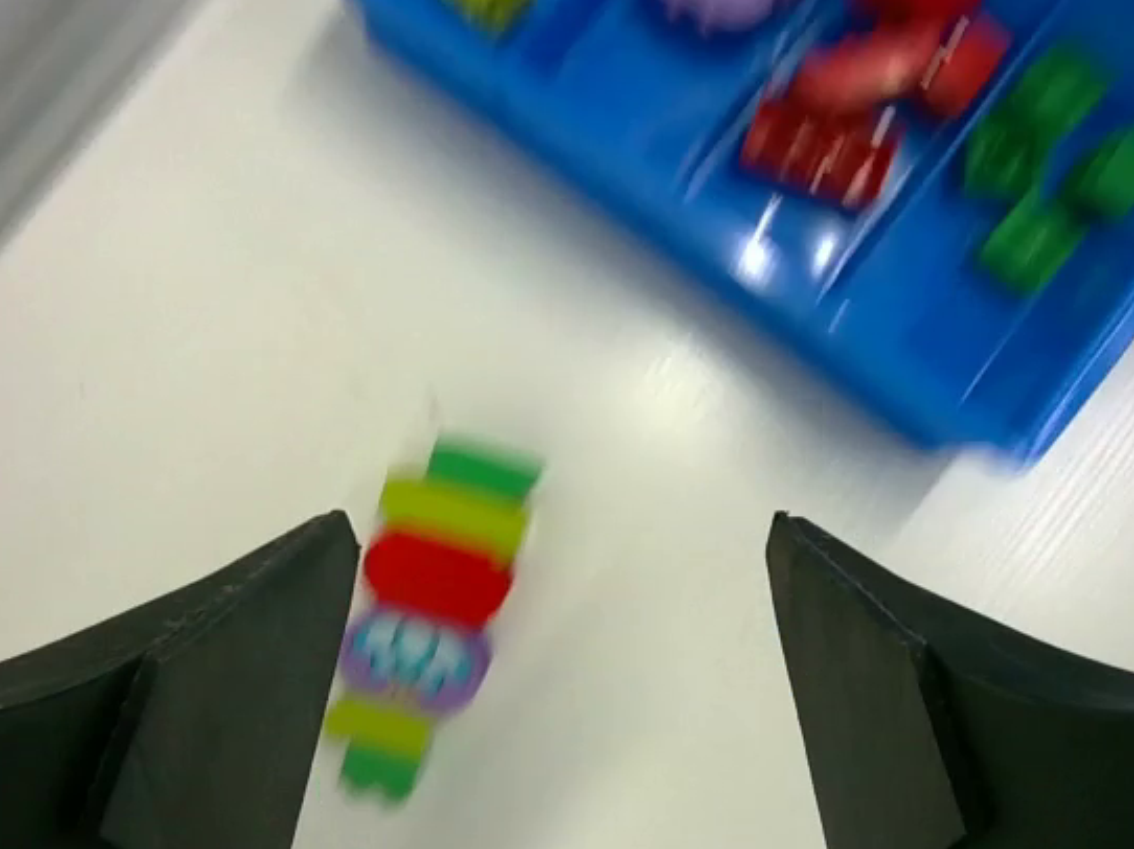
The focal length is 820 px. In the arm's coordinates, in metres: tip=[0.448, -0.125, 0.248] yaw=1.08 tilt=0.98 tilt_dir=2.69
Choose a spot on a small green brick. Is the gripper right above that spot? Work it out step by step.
Small green brick: pixel (1036, 239)
Going straight down, the gripper lands at: (603, 530)
Error right in the picture ≈ 0.193 m
Error up in the picture ≈ 0.126 m
Picture right, in the arm's axes = (cos(yaw), sin(yaw)) = (cos(1.08), sin(1.08)) = (0.471, 0.882)
Picture up, in the arm's axes = (-sin(yaw), cos(yaw)) = (-0.882, 0.471)
Move = error right × picture right + error up × picture up = 0.193 × (0.471, 0.882) + 0.126 × (-0.882, 0.471) = (-0.020, 0.230) m
Target = tip + move = (0.448, -0.125) + (-0.020, 0.230) = (0.428, 0.105) m
Length of the move = √((-0.020)² + 0.230²) = 0.231 m
Lined up (within 0.02 m)? 0.231 ≥ 0.02, so no
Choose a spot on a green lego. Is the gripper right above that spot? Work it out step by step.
Green lego: pixel (1116, 176)
Going straight down, the gripper lands at: (603, 530)
Error right in the picture ≈ 0.221 m
Error up in the picture ≈ 0.149 m
Picture right, in the arm's axes = (cos(yaw), sin(yaw)) = (cos(1.08), sin(1.08)) = (0.471, 0.882)
Picture up, in the arm's axes = (-sin(yaw), cos(yaw)) = (-0.882, 0.471)
Move = error right × picture right + error up × picture up = 0.221 × (0.471, 0.882) + 0.149 × (-0.882, 0.471) = (-0.027, 0.265) m
Target = tip + move = (0.448, -0.125) + (-0.027, 0.265) = (0.421, 0.140) m
Length of the move = √((-0.027)² + 0.265²) = 0.266 m
Lined up (within 0.02 m)? 0.266 ≥ 0.02, so no
